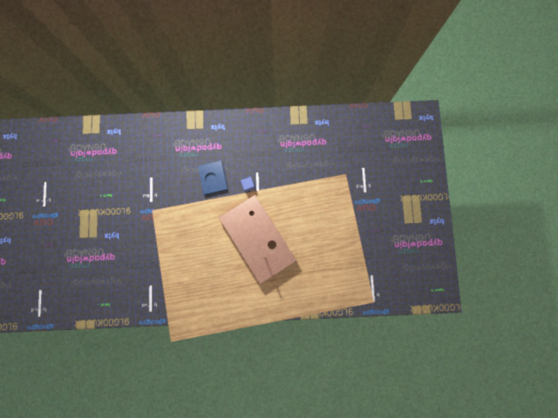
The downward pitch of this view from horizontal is 82 degrees.
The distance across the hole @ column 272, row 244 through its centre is 2cm.
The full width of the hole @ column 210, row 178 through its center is 3cm.
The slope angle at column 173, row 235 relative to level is 0 degrees.
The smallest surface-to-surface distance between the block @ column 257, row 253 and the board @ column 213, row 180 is 5cm.
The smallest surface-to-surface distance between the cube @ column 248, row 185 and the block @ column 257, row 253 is 2cm.
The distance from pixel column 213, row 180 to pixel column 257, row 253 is 21cm.
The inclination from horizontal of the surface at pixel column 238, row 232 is 0 degrees.
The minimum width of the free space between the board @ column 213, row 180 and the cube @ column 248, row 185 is 4cm.
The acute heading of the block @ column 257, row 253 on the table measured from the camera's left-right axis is 57 degrees.
